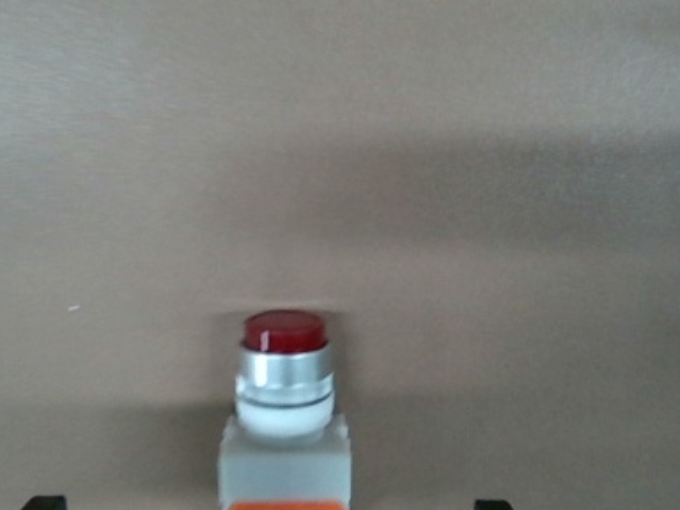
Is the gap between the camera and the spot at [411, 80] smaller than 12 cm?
no

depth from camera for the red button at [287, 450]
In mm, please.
192 mm or so.

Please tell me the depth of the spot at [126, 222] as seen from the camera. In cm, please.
I'd estimate 20.2 cm.

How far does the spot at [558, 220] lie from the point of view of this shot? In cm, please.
That's 21.1 cm.

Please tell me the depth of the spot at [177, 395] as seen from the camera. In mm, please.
212 mm or so.

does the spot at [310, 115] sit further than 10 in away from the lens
no

